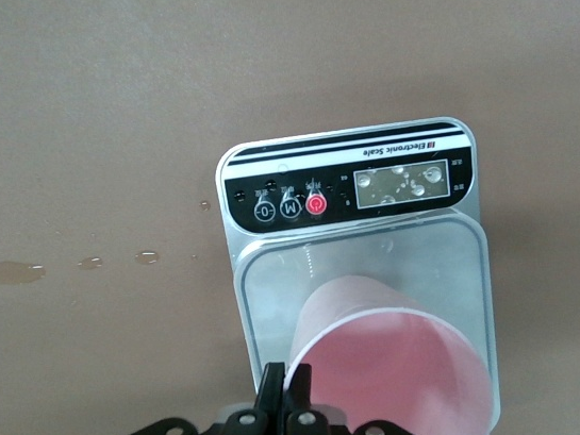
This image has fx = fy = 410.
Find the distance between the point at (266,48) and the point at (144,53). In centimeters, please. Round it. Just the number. 7
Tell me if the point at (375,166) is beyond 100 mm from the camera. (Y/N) Y
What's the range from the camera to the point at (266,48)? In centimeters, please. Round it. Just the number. 24
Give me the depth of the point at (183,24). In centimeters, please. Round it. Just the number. 24
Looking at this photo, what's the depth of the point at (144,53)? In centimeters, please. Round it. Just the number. 24
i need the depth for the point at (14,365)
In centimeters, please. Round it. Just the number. 27
